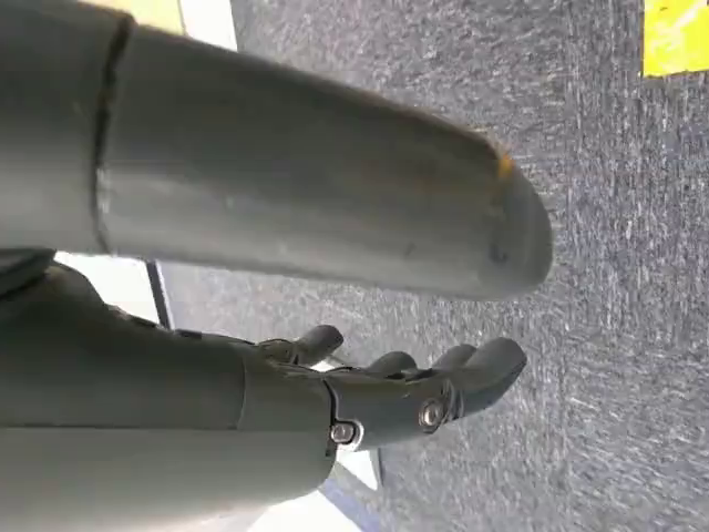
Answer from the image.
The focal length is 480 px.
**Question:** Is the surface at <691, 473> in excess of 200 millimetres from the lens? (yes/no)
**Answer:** yes

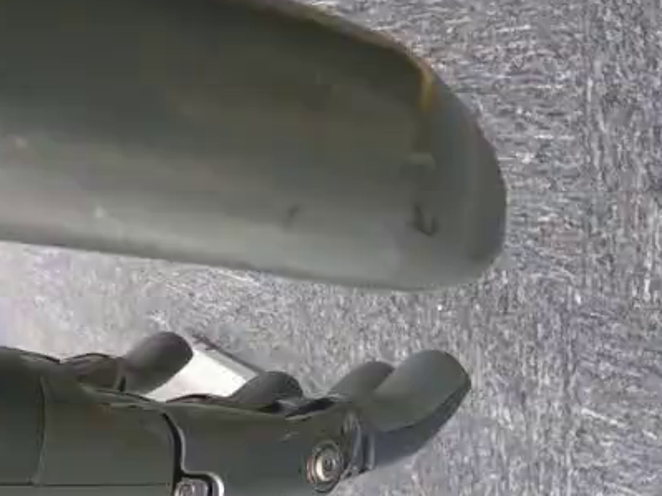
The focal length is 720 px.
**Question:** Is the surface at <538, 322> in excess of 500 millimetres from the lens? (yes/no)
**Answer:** yes

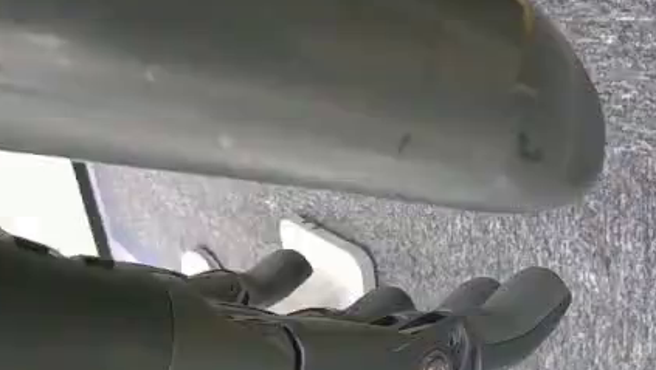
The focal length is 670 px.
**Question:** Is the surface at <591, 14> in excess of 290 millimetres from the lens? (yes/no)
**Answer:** yes

